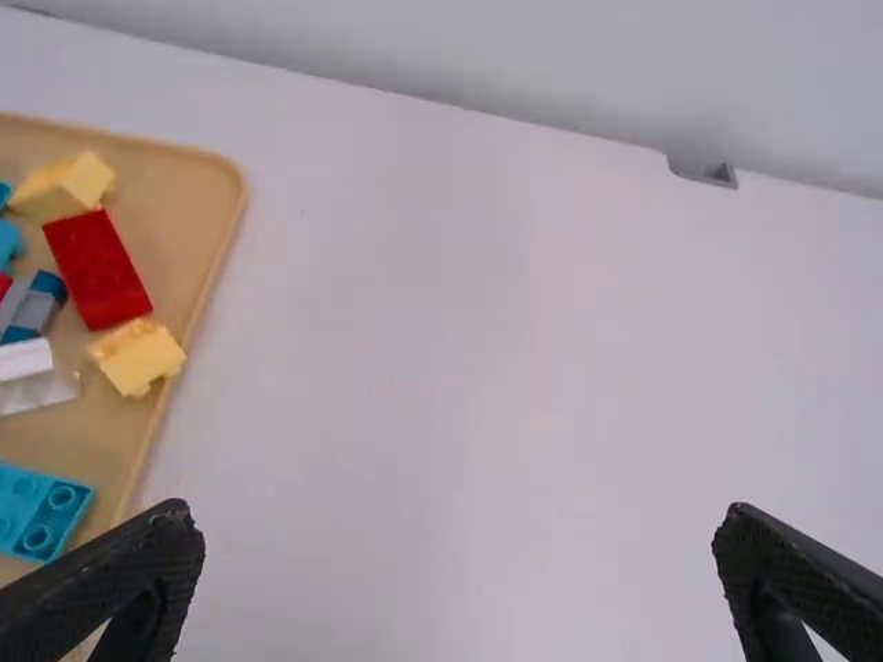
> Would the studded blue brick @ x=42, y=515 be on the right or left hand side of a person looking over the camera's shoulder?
Left.
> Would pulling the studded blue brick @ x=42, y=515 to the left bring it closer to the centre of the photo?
No.
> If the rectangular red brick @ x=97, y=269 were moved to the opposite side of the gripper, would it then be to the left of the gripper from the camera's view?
No.
